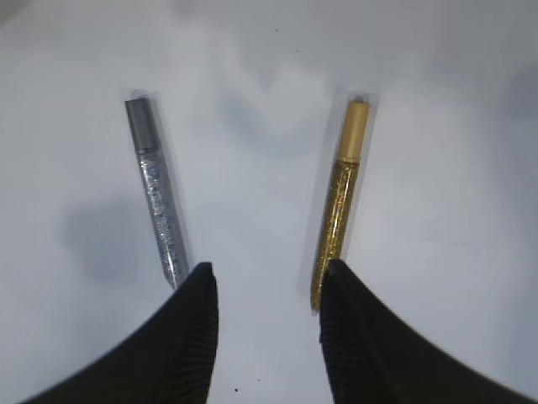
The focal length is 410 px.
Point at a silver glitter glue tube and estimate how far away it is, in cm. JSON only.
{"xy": [157, 189], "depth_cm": 25.8}
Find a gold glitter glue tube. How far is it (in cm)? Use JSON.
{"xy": [345, 172], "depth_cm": 22.8}
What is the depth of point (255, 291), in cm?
27.5
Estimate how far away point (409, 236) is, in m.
0.241
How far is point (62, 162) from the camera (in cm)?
28.3
